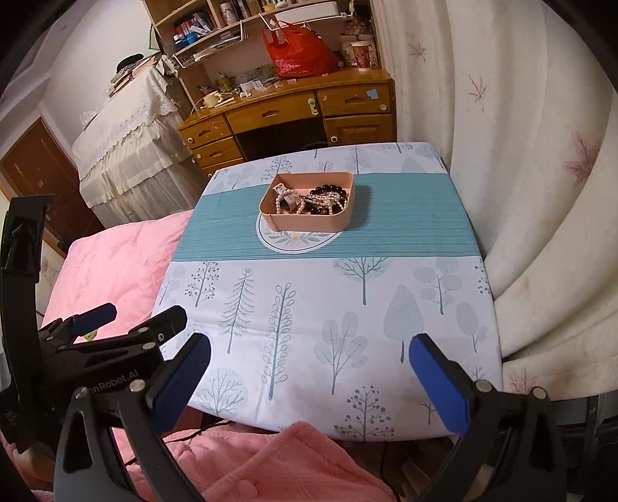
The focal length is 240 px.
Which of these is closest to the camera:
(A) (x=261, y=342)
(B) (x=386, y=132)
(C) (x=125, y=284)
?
(A) (x=261, y=342)

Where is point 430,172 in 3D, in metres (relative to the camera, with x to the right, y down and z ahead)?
(0.275, -0.216, 0.465)

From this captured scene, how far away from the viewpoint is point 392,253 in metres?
0.382

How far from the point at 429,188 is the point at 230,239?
44.2 cm

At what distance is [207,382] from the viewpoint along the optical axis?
33.5 cm

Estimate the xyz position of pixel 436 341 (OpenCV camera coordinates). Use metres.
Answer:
(0.178, 0.107, 0.289)

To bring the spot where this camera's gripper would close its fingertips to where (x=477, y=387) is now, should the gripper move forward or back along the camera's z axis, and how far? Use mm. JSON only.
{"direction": "back", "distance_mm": 66}

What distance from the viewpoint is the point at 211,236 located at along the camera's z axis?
517 mm

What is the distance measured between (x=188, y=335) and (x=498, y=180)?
0.603 meters

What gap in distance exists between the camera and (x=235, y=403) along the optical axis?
1.004 ft

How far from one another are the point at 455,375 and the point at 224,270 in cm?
44.2

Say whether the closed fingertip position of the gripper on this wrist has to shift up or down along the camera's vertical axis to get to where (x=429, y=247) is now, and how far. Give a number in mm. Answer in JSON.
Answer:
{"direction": "up", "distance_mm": 68}

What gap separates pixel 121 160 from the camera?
1132 millimetres

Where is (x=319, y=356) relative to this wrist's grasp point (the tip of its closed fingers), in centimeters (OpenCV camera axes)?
(1.1, 9.3, 19.3)

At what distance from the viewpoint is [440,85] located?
38.9 cm

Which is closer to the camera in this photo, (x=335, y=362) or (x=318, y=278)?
(x=335, y=362)

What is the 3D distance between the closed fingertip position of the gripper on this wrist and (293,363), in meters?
0.223

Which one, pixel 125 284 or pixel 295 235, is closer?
pixel 295 235

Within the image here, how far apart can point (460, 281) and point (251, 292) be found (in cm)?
35.5

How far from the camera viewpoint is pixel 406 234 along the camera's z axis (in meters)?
0.395

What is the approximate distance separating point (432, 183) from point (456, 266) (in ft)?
0.694

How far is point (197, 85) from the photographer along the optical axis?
107.9 centimetres

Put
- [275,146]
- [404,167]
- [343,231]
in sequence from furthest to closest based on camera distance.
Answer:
[275,146] > [404,167] > [343,231]

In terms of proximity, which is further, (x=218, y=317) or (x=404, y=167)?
(x=404, y=167)

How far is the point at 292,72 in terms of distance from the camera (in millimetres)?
903

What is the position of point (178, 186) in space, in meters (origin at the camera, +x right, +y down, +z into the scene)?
(-0.860, -0.518, 1.312)

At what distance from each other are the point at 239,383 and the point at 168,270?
0.336 metres
